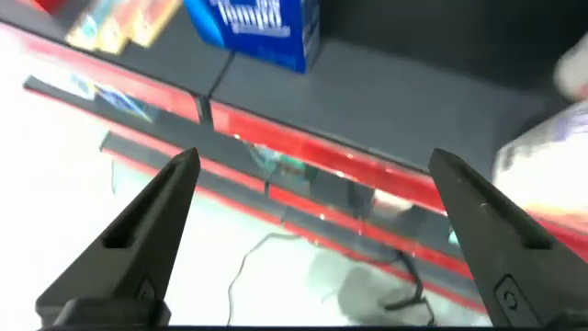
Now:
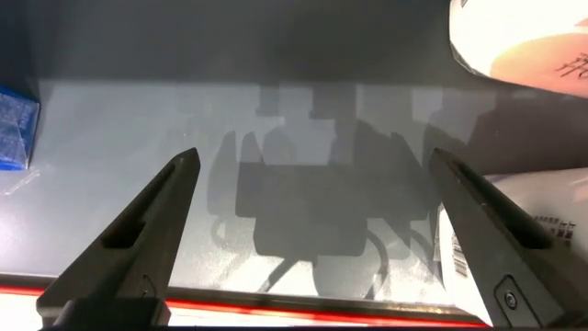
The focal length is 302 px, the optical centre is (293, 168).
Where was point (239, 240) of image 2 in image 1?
[416, 138]
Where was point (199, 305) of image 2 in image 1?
[387, 162]
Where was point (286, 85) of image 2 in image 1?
[460, 72]
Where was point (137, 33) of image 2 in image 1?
[383, 24]
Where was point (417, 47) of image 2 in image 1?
[542, 73]
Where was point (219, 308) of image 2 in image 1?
[397, 167]
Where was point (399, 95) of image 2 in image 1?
[525, 94]
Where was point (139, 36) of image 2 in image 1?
[383, 26]
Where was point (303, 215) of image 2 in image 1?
[455, 136]
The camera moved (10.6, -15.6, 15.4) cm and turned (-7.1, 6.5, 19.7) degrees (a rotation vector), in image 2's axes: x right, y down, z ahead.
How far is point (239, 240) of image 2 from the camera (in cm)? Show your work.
Same point in image 1: (416, 138)
Lens distortion: small
With the camera's turn undone = (416, 138) rotated by (7.1, -6.5, -19.7) degrees = (358, 68)
Shift in y = 68 − 240 = -172 px
Pixels from centre = 68 − 168 = -100 px
Depth = (focal length × move down − pixels from centre × move ahead) / shift = (302 × (-15.6) − (-100) × 15.4) / (-172) = (-4711.2 − (-1540)) / (-172) = -3171.2 / (-172) = 18.4 cm
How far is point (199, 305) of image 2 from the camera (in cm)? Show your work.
Same point in image 1: (387, 162)
Lens distortion: small
With the camera's turn undone = (387, 162) rotated by (7.1, -6.5, -19.7) degrees = (339, 100)
Shift in y = 100 − 305 = -205 px
Pixels from centre = 100 − 168 = -68 px
Depth = (focal length × move down − pixels from centre × move ahead) / shift = (302 × (-15.6) − (-68) × 15.4) / (-205) = (-4711.2 − (-1047.2)) / (-205) = -3664 / (-205) = 17.9 cm
